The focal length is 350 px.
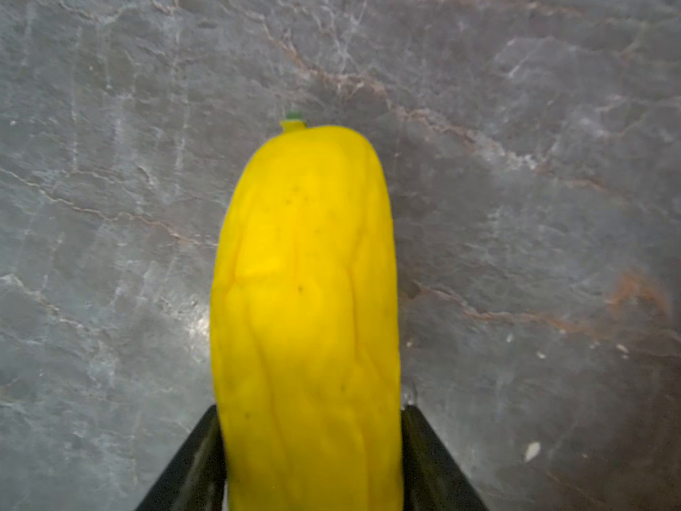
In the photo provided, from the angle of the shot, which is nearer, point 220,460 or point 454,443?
point 220,460

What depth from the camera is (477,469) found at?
0.129m

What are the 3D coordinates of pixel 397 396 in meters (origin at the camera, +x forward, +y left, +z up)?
(0.082, -0.012, -0.029)

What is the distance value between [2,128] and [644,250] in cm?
21.0

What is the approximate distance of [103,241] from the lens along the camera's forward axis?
0.363 ft

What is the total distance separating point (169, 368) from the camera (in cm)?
11.9

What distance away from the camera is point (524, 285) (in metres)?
0.120

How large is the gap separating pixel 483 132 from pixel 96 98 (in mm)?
124

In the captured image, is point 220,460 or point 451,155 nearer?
point 220,460

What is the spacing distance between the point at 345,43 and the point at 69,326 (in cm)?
12.7

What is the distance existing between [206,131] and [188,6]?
0.036 m

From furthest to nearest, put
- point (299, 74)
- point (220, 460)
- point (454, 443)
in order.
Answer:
1. point (454, 443)
2. point (299, 74)
3. point (220, 460)

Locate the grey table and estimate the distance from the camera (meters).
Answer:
(19, 169), 0.106 meters

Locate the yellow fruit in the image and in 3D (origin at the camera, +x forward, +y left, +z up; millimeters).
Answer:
(306, 277), at (71, 7, -4)

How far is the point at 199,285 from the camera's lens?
115 millimetres

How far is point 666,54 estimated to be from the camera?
0.110 meters

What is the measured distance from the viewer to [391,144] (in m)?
0.110

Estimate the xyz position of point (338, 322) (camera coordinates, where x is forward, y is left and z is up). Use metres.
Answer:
(0.071, 0.001, -0.012)

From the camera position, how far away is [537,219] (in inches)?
4.59
